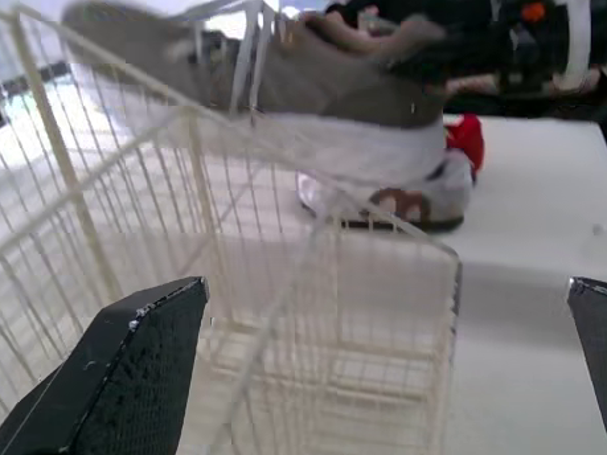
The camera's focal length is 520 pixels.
Is it the red shoe at (467, 143) or the spot at pixel (378, 328) that's farther from the camera?
the red shoe at (467, 143)

Is the spot at pixel (377, 81) more in the foreground than the spot at pixel (124, 378)? (yes/no)
no

Camera distance of the spot at pixel (414, 216)? Answer in centimeters.
approx. 44.2 centimeters

The spot at pixel (314, 48) is how far from the camera? Answer in centimeters.
approx. 32.3 centimeters

